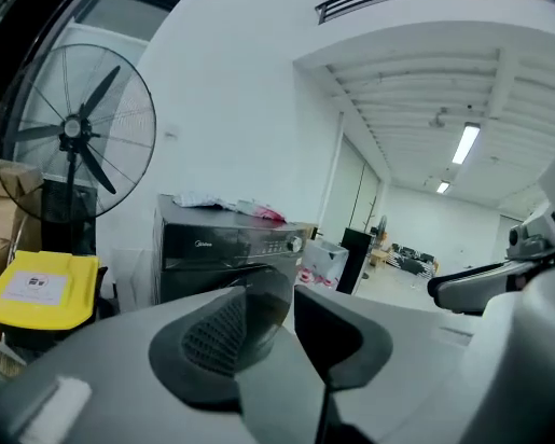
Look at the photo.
- Which is closer to where the photo was taken from, the surface at (313, 203) or the surface at (288, 213)?
- The surface at (288, 213) is closest.
- Check the photo: how much farther is the surface at (337, 135) than the surface at (143, 140)? Round it.
- By about 141 centimeters.
- Compute the depth of the surface at (171, 266) in camera coordinates. Round it.
- 37 centimeters, roughly.
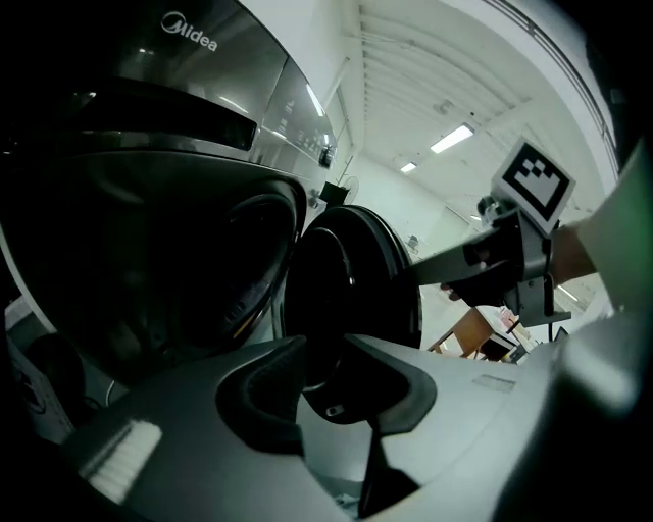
- Which is closer to where the photo was taken from, the surface at (344, 192) or the surface at (284, 157)?
- The surface at (284, 157) is closest.
- Check the photo: how much farther is the surface at (419, 188) than the surface at (350, 181)? Round it.
- By about 134 centimeters.
- Compute the depth of the surface at (265, 181) in camera coordinates. Round it.
- 19 centimeters, roughly.
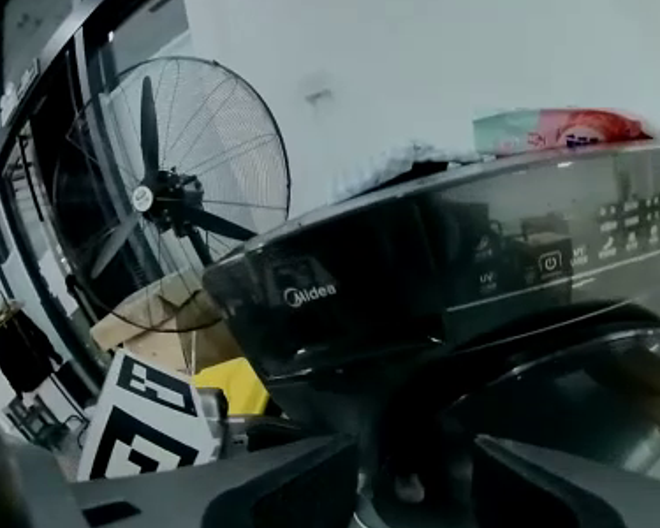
- Which is closer to where the photo was taken from, the surface at (451, 178) or the surface at (263, 278)?
- The surface at (451, 178) is closest.
- Check the photo: how much farther is the surface at (495, 92) than the surface at (652, 303)? Round it.
- By about 55 centimeters.
- Compute the depth of the surface at (602, 250) in camera coordinates. Round it.
- 13 centimeters, roughly.
